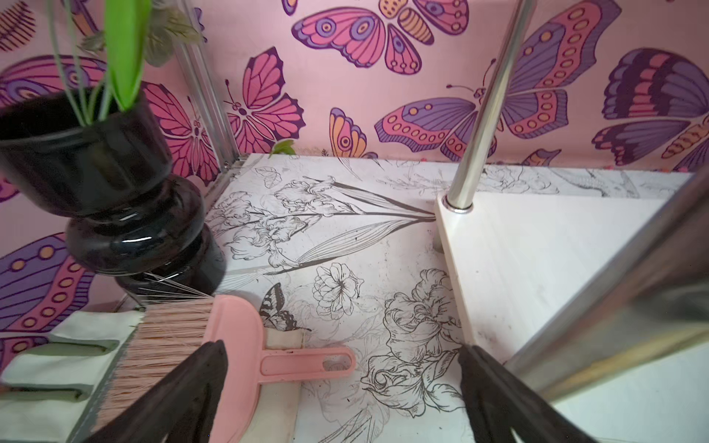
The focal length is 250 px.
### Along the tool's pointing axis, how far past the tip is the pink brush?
70 mm.

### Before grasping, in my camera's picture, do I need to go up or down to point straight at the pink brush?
Down, as the camera sees it.

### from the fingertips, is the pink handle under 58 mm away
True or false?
false

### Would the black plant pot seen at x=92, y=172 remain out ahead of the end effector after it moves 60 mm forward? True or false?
true

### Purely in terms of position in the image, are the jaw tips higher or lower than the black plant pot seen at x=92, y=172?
In the image, the jaw tips appear lower than the black plant pot seen at x=92, y=172.

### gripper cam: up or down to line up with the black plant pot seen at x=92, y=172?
Looks like up.

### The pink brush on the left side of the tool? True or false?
true

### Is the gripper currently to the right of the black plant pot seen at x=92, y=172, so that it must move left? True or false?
true

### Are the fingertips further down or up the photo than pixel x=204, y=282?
The fingertips are further down in the photo.

